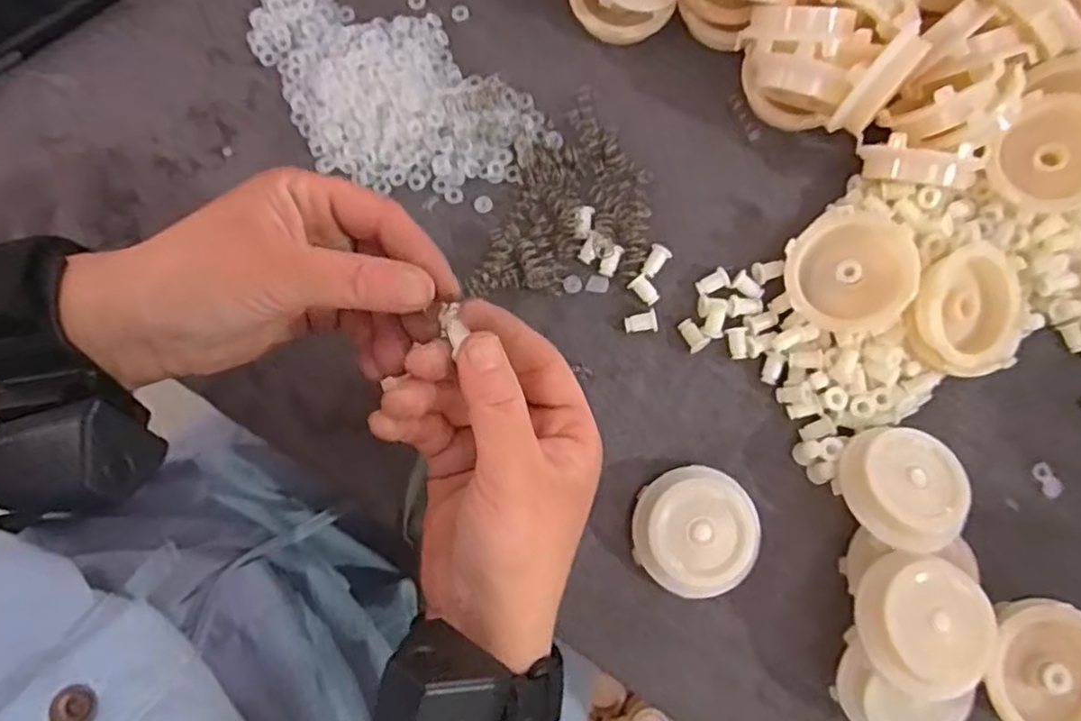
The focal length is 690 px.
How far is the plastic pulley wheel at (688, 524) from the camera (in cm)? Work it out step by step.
Opposite edges: (696, 465), (696, 599)
Actual size ~ 6.3 cm
Apparent size = 599 - 465 = 134 px
Distance = focal length * actual size / apparent size = 690 * 6.3 / 134 = 32.4 cm
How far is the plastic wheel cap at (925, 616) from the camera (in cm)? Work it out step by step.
Opposite edges: (927, 555), (928, 701)
Actual size ~ 6.1 cm
Apparent size = sqrt((928 - 927)**2 + (701 - 555)**2) = 146 px
Distance = focal length * actual size / apparent size = 690 * 6.1 / 146 = 28.8 cm
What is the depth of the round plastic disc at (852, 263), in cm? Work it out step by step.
Opposite edges: (784, 271), (921, 271)
Actual size ~ 6.7 cm
Apparent size = 921 - 784 = 137 px
Distance = focal length * actual size / apparent size = 690 * 6.7 / 137 = 33.7 cm
